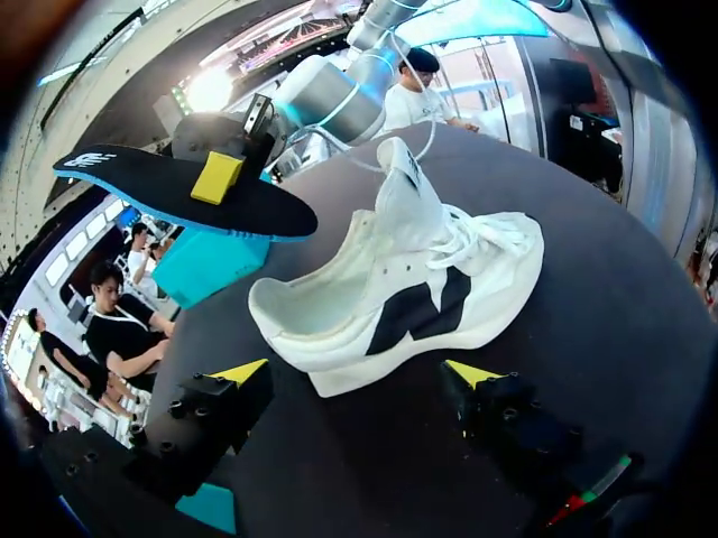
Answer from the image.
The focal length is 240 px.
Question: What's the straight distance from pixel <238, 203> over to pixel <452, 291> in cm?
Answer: 16.3 cm

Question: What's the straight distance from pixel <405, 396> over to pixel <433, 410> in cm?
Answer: 3.0 cm

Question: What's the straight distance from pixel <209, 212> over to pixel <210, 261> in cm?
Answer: 38.8 cm

